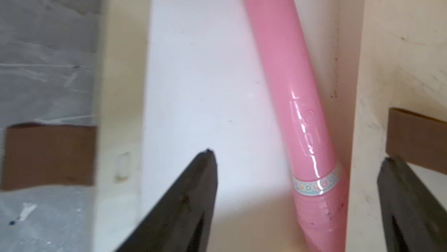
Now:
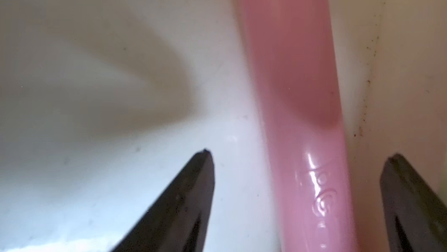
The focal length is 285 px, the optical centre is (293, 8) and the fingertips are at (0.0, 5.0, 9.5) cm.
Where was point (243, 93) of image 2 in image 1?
[256, 68]
